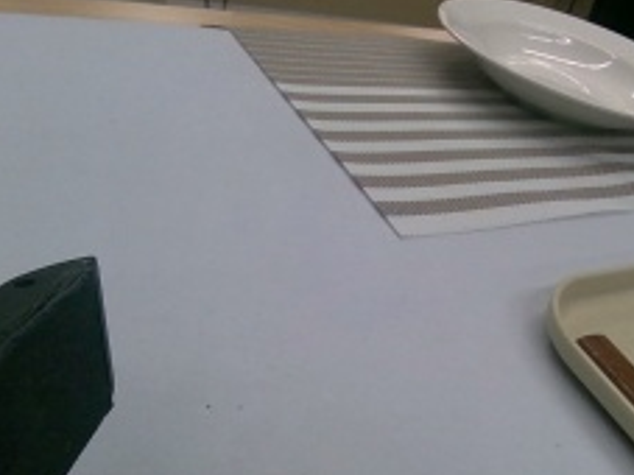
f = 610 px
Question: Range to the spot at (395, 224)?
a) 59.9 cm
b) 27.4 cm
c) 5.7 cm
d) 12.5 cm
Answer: b

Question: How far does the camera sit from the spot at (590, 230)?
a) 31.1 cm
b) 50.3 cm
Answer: a

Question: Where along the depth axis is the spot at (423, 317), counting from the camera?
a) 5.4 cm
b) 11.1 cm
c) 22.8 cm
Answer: c

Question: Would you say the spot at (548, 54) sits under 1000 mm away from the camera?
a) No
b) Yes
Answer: b

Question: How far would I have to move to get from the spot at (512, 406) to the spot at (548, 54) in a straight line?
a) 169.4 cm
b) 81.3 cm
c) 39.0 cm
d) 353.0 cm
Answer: c

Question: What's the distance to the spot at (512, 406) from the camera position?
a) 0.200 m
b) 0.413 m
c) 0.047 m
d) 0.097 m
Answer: a

